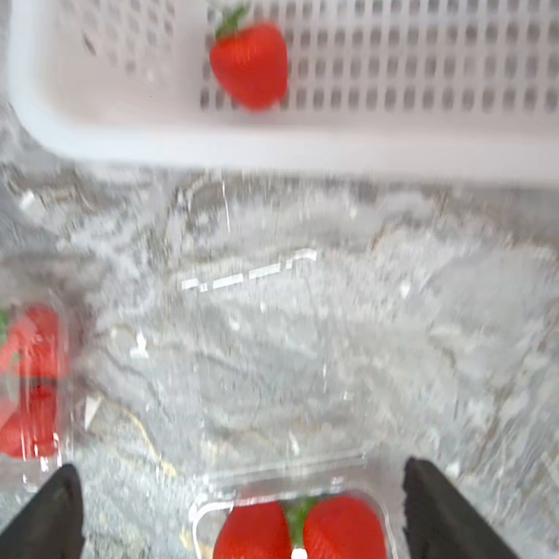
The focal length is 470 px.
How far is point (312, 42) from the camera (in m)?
0.272
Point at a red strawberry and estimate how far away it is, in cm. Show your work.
Pixel: (342, 530)
Edges: (307, 555), (384, 542)
Size in pixels = √((384 − 307)² + (555 − 542)²) = 78 px
True size ≈ 3.8 cm
Distance from the camera = focal length × true size / size in pixels = 470 × 3.8 / 78 = 22.9 cm
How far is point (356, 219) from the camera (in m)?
0.258
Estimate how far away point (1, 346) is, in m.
0.258
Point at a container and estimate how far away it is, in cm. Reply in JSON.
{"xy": [361, 475], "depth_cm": 24.8}
